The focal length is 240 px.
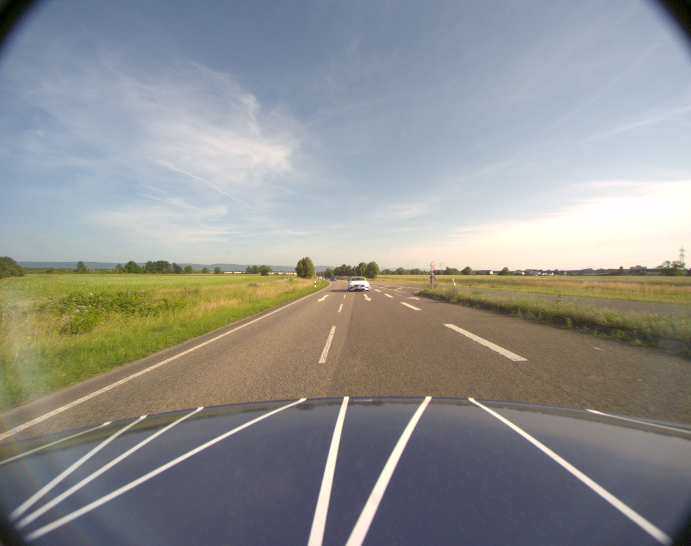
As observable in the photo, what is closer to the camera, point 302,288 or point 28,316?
point 28,316

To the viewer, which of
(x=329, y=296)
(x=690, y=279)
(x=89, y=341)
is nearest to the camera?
(x=89, y=341)

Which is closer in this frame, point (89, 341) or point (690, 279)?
point (89, 341)

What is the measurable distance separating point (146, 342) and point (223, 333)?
1827 mm

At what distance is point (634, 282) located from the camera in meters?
28.6

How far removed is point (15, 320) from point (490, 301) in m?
16.7

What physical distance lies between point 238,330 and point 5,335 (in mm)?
6293

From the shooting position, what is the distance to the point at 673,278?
30.9 meters

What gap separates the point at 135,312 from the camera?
1044 cm

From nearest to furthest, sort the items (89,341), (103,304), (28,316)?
1. (89,341)
2. (28,316)
3. (103,304)

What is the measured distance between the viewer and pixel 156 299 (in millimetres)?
13343

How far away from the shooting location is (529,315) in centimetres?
795

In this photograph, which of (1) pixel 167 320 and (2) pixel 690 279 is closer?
(1) pixel 167 320

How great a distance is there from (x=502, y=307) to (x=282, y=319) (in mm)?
8494

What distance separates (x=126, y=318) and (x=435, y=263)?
109 ft

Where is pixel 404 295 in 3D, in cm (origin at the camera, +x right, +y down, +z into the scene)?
(435, 150, 1848)

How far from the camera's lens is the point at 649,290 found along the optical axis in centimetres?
2224

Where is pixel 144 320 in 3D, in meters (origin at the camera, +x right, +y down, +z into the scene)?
(-8.47, 1.88, 10.17)

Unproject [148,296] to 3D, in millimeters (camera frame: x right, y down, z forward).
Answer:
(-10326, 1092, 12633)

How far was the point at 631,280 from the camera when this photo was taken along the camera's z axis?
28755mm

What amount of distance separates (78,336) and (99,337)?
133 cm

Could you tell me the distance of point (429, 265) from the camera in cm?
3517

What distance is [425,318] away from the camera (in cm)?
886
